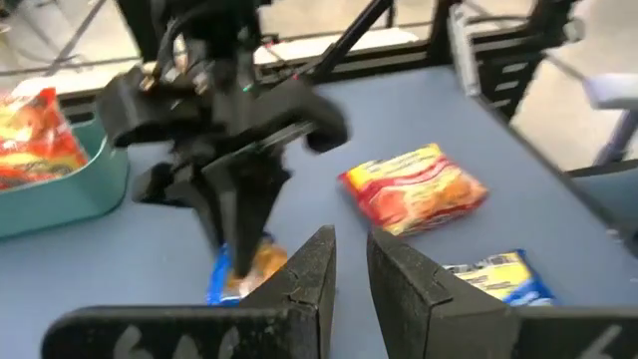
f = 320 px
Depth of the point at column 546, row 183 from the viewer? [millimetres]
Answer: 390 mm
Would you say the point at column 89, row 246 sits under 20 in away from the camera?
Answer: Yes
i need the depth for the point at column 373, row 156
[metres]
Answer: 0.433 m
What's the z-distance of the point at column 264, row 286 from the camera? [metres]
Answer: 0.065 m
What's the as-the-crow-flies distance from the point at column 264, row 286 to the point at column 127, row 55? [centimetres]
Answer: 301.3 cm
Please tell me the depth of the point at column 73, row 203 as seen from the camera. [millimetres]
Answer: 341 mm
